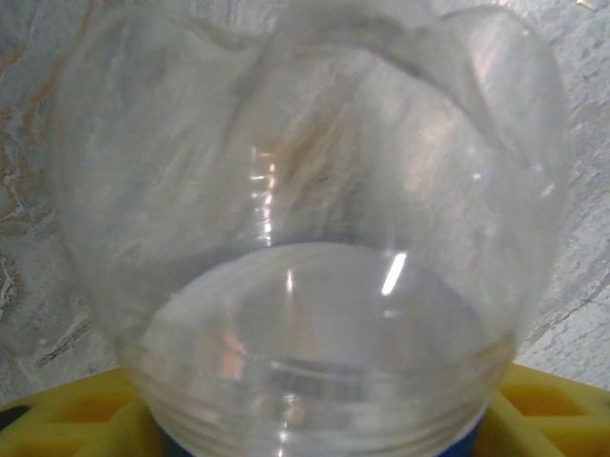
dist the spot at [426, 69] to the spot at [169, 300] (inches)? -> 3.2 in
depth from camera for the spot at [140, 180]
Answer in inches. -> 3.3 in
Depth reading at the spot at [588, 287] (inches)? -> 4.4 in
How far back from the lens is the spot at [426, 69] (inches)? -> 3.2 in
